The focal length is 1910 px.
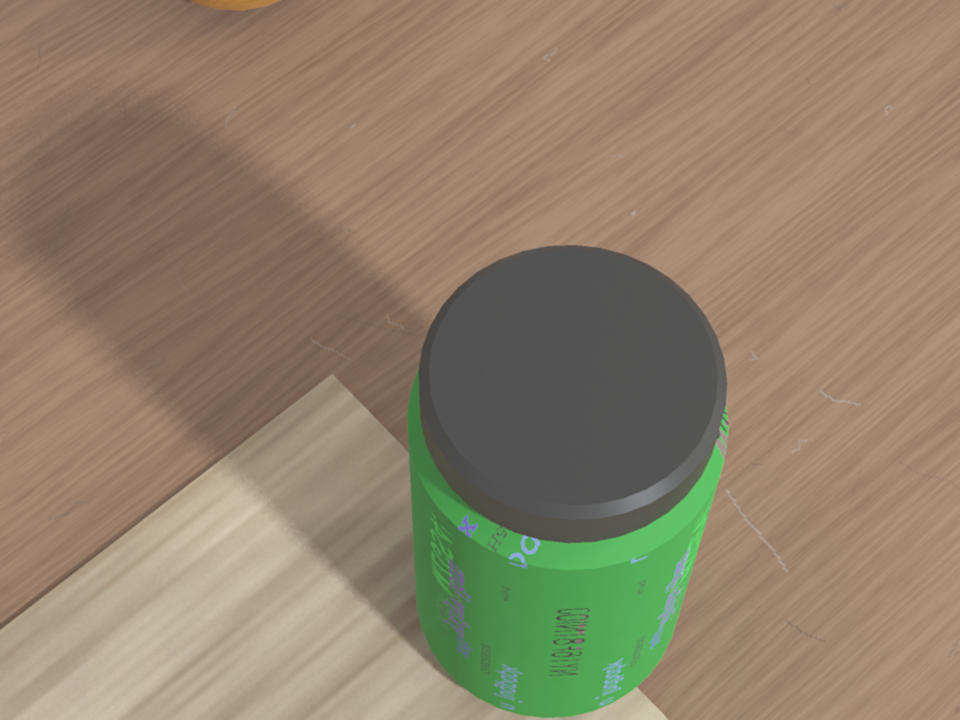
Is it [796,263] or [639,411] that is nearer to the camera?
[639,411]

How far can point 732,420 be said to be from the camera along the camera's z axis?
1.583 ft

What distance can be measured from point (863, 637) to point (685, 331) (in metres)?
0.133

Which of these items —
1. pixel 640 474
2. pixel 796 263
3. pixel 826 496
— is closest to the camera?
pixel 640 474

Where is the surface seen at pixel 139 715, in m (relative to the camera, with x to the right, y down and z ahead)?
(-0.079, 0.083, 0.443)

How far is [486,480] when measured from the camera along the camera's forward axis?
0.343 meters

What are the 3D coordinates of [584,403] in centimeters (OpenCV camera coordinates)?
(1.9, 0.8, 35.0)

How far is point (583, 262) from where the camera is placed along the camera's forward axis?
0.364 metres

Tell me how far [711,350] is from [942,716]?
0.141m

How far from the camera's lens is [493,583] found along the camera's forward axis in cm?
37.2

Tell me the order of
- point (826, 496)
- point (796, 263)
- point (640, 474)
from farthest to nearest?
1. point (796, 263)
2. point (826, 496)
3. point (640, 474)

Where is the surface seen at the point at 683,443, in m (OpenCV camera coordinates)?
(0.037, 0.015, 0.347)

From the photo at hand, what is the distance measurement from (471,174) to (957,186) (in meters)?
0.131

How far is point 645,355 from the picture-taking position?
355 millimetres

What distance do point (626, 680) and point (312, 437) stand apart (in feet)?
0.338

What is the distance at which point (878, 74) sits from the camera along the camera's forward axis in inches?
20.99

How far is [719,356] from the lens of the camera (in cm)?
35.6

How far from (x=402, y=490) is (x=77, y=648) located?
3.40 inches

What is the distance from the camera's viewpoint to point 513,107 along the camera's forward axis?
1.727 feet

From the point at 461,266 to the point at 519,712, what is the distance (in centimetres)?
12.5

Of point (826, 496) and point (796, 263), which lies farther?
point (796, 263)

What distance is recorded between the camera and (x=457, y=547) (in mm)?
369
